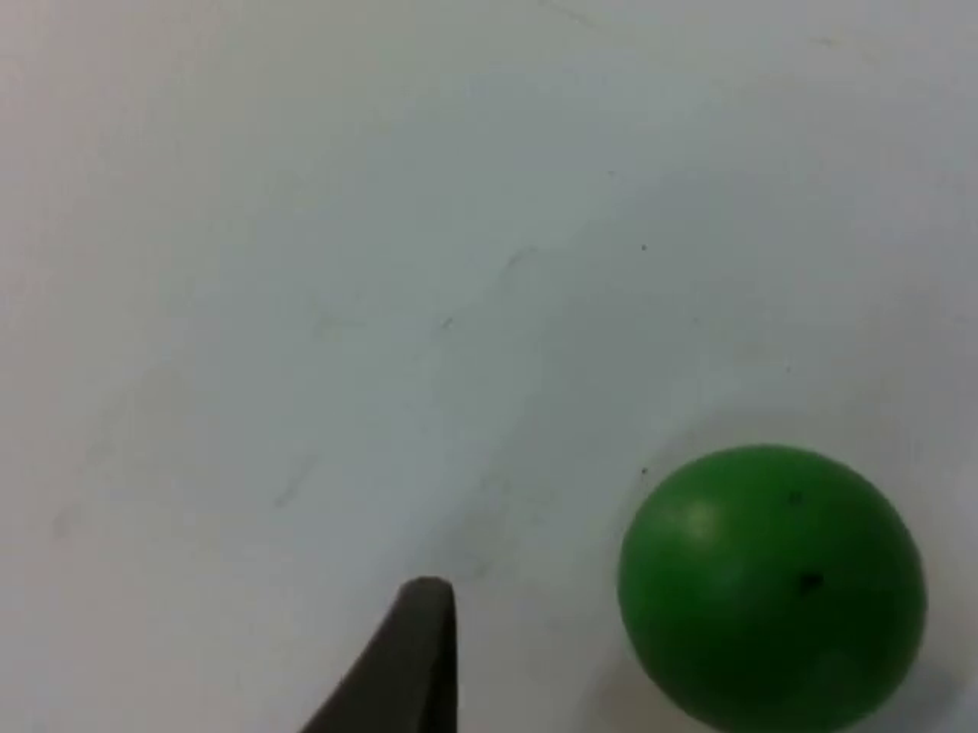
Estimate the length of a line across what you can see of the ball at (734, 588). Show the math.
Physical size ≈ 4.5 cm
Opposite edges: (618, 588), (925, 588)
Apparent size = 925 - 618 = 307 px
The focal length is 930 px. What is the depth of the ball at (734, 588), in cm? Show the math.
Depth = focal length * physical size / apparent size = 930 * 4.5 / 307 = 13.6 cm
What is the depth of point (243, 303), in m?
0.18
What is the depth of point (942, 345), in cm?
18.1
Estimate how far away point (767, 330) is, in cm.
18.1
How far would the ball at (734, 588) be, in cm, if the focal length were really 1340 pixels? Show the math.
Depth = focal length * physical size / apparent size = 1340 * 4.5 / 307 = 19.6 cm
